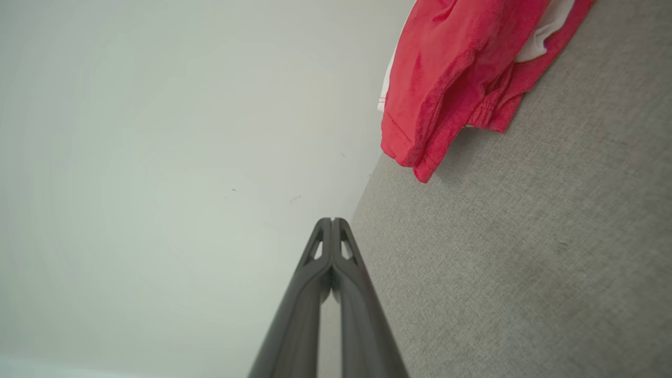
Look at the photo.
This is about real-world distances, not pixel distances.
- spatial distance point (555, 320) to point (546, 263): 28 millimetres
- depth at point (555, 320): 122 millimetres
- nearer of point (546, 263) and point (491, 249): point (546, 263)
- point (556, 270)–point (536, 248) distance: 16 millimetres
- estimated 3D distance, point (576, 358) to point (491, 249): 71 millimetres
